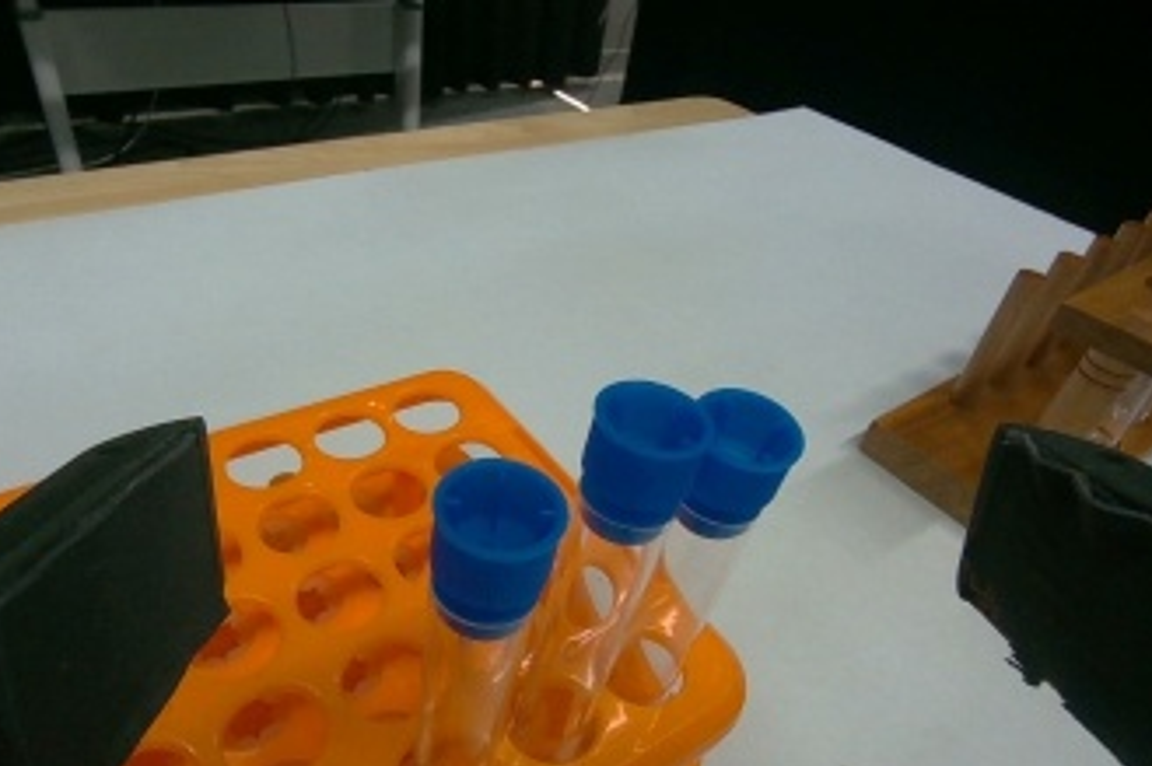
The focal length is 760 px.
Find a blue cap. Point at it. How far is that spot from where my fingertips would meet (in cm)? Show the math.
Where the fingertips would meet: at (583, 471), depth ≈ 11.4 cm
Blue cap: at (498, 505), depth ≈ 9.3 cm
Forward = object depth - fingertip depth = 9.3 - 11.4 = -2.1 cm
Right of the fingertips ≈ -1.2 cm
Down from the fingertips ≈ 0.3 cm
Total distance = √(forward² + right² + down²) = √((-2.1)² + (-1.2)² + 0.3²) = 2.4 cm
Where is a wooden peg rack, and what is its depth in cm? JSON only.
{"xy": [1129, 302], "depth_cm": 22.6}
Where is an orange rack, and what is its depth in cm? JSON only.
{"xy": [278, 743], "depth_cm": 13.7}
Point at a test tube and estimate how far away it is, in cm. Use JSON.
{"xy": [649, 435], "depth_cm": 10.3}
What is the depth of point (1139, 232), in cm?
30.5
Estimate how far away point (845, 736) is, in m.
0.20
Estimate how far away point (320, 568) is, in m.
0.16
